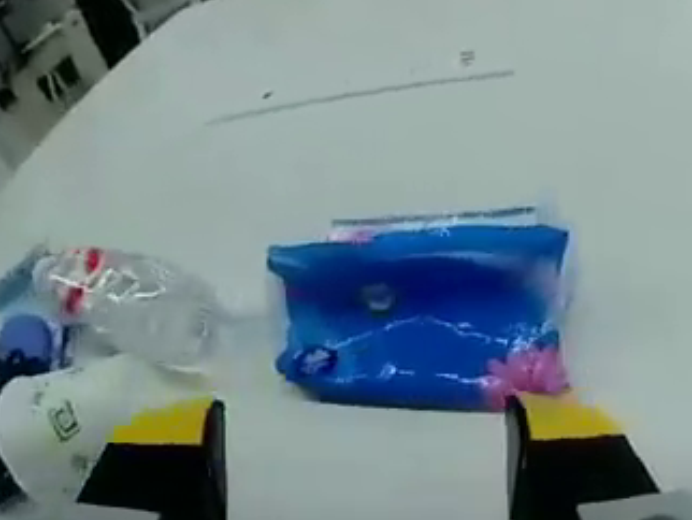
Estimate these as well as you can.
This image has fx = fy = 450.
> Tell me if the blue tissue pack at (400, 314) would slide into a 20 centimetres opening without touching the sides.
Yes.
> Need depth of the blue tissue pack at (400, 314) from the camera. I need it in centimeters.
19.4 centimetres.
